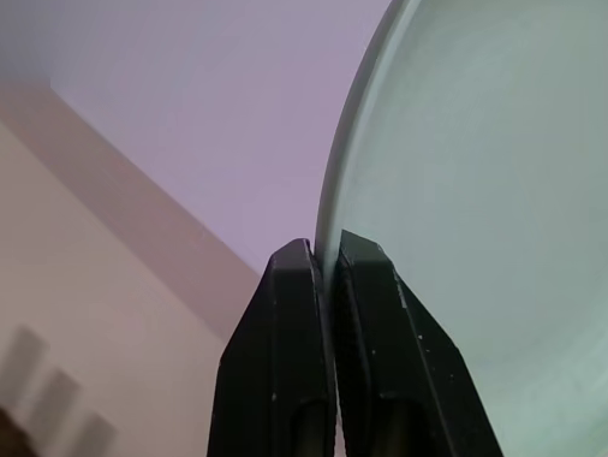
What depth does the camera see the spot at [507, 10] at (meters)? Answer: About 0.114 m.
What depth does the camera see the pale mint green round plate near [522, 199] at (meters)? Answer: About 0.136 m.
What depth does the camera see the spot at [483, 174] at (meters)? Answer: About 0.125 m.
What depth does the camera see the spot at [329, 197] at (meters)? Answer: About 0.084 m.
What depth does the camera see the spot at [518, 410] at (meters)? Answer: About 0.157 m.
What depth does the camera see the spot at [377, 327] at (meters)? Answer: About 0.069 m.
